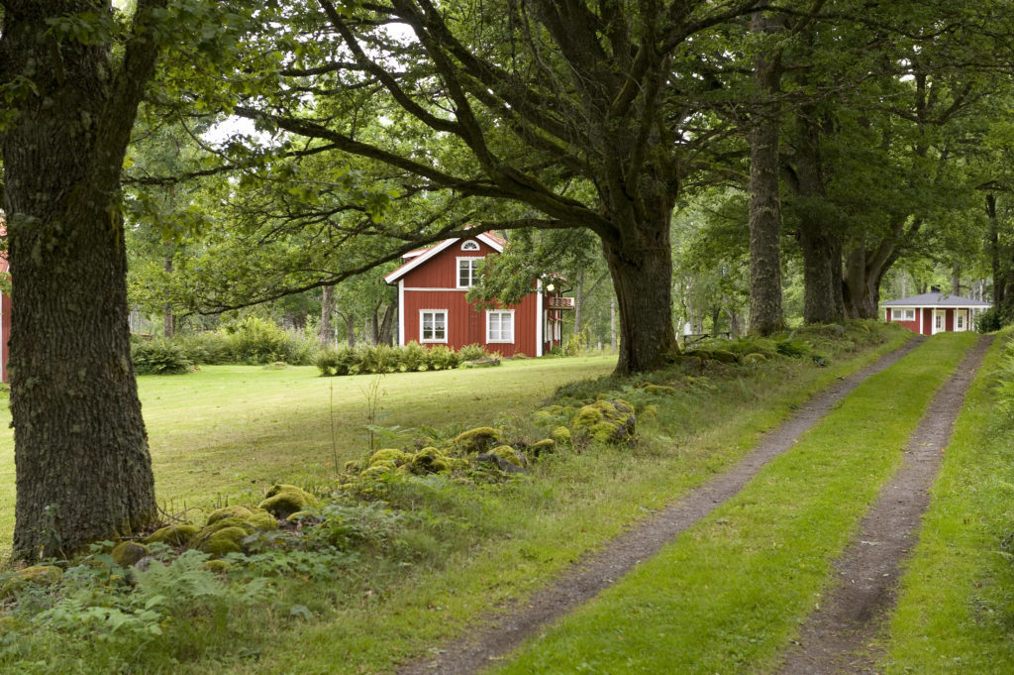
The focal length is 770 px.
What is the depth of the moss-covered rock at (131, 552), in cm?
614.5
